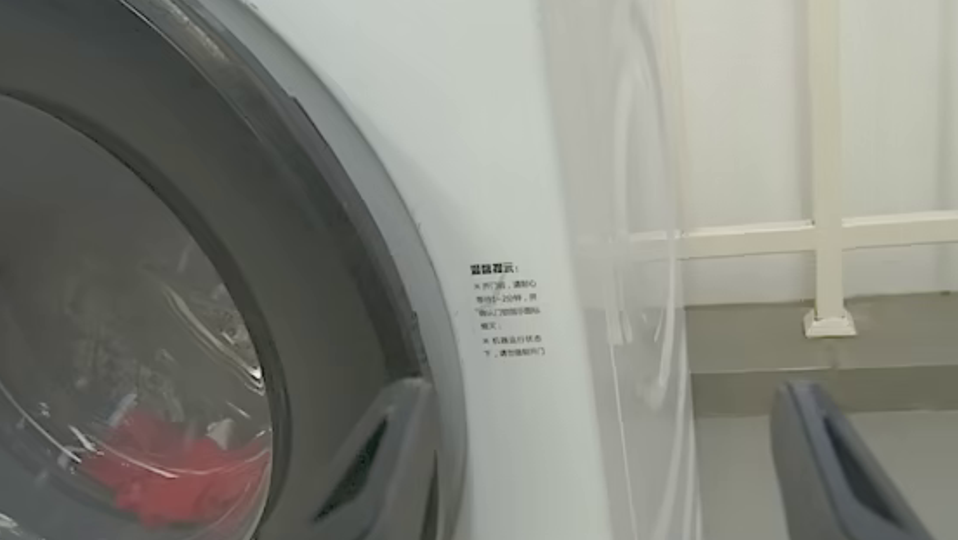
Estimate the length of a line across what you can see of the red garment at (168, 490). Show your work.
Physical span ~ 6.6 cm
Edge pixels: (160, 525), (183, 430)
Apparent span = sqrt((183 - 160)**2 + (525 - 430)**2) = 98 px
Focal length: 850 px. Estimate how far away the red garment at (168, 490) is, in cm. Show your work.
Depth = focal length * physical span / apparent span = 850 * 6.6 / 98 = 57.2 cm
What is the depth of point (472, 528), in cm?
43.7
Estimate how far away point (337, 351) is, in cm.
37.1
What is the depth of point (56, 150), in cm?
46.1
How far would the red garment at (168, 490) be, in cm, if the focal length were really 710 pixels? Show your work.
Depth = focal length * physical span / apparent span = 710 * 6.6 / 98 = 47.8 cm
